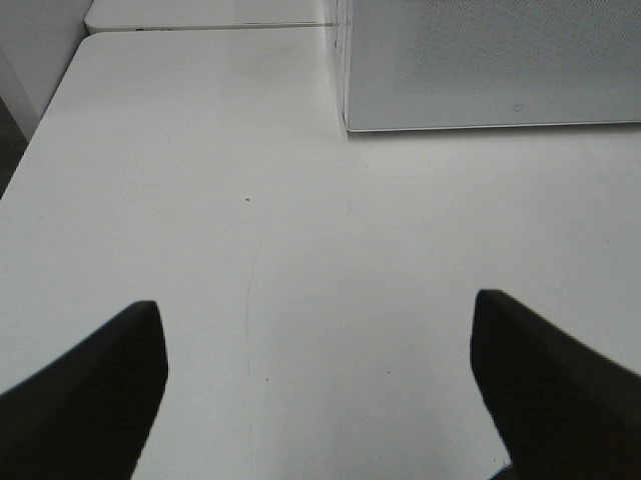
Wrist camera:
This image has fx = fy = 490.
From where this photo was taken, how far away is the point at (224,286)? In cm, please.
42.3 cm, roughly.

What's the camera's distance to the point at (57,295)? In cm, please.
The depth is 42.0 cm.

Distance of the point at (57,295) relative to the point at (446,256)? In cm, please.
Close to 33.5 cm.

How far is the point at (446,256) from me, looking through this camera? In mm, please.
It's 439 mm away.

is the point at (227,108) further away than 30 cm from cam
yes

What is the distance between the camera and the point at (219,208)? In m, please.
Its depth is about 0.482 m.

